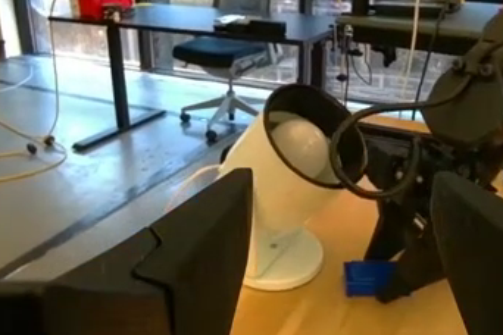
how much sideways and how much vertical for the gripper to target the blue charger block at (x=369, y=274)
Reply in plain English.
Adjust 6.0 cm to the right and 25.5 cm down.
From where this photo was taken, how far away is the blue charger block at (x=369, y=274)? Reply in plain English.
Estimated at 46.3 cm.
